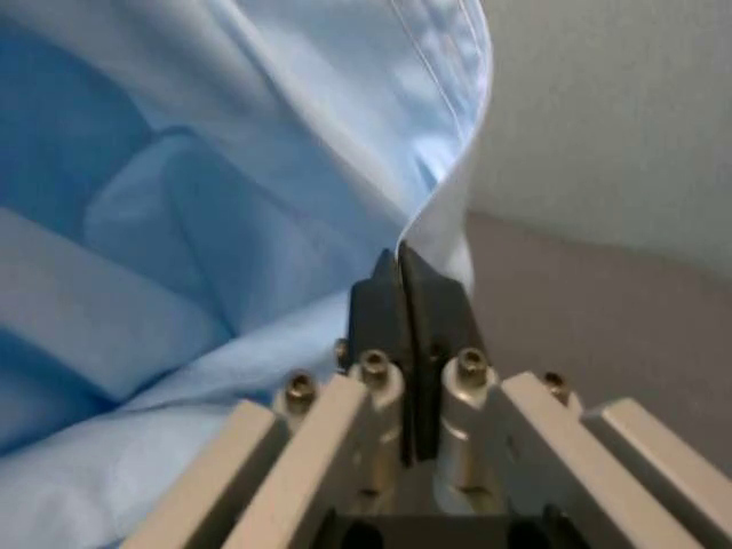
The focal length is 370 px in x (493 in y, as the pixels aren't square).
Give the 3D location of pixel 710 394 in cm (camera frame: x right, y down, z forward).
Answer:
(27.1, 6.9, 28.4)

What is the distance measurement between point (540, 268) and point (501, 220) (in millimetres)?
59

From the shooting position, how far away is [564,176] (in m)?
0.36

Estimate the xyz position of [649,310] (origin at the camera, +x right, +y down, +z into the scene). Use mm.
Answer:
(260, 24, 332)

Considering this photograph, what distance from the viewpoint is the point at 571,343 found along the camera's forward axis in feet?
1.04

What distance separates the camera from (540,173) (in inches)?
14.42

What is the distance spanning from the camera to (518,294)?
0.35 meters

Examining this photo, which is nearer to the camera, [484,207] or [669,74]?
[669,74]

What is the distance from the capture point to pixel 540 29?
31.1 centimetres

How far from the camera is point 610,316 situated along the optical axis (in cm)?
33.0

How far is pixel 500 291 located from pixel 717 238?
20.1 centimetres

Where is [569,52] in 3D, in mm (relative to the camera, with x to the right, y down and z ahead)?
(176, -143, 312)

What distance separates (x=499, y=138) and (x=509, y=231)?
7.5cm

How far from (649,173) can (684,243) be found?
0.07m

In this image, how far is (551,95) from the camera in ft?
1.09

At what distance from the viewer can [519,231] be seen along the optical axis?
393mm

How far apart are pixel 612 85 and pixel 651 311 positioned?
6.09 inches

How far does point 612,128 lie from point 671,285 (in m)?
0.13

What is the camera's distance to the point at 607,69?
0.31 meters
